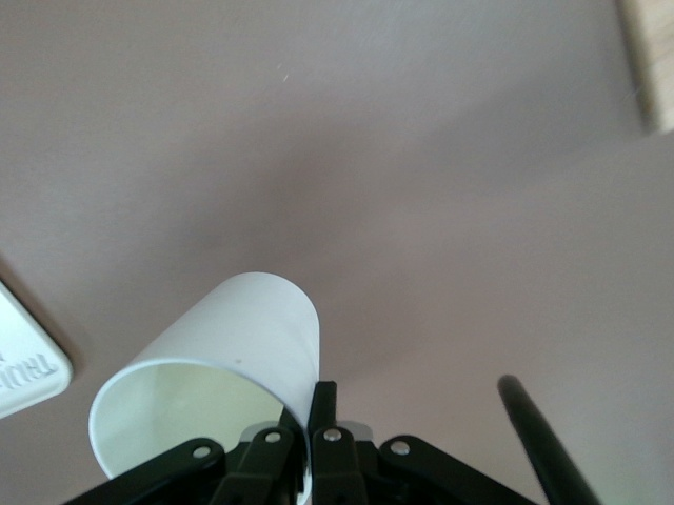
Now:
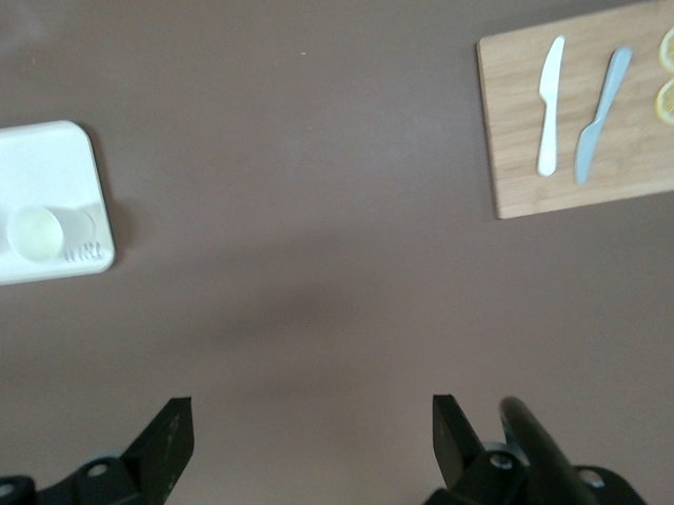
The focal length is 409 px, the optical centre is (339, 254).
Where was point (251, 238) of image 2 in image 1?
hidden
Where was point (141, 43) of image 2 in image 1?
out of view
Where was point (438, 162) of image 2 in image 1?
[529, 66]
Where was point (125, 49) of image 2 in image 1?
out of view
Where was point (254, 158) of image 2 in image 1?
[211, 162]
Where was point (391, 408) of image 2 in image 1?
hidden
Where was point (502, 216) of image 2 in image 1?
[665, 126]
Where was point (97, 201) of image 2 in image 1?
[6, 304]
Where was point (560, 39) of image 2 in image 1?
out of view
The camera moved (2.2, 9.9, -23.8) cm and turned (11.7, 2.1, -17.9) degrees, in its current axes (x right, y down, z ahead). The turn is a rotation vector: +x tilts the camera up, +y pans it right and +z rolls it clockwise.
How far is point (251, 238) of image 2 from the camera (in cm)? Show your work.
In image 1: hidden, so can't triangulate
Depth ~ 60.1 cm
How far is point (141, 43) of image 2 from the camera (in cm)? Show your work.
In image 1: out of view, so can't triangulate
Depth ~ 56.0 cm
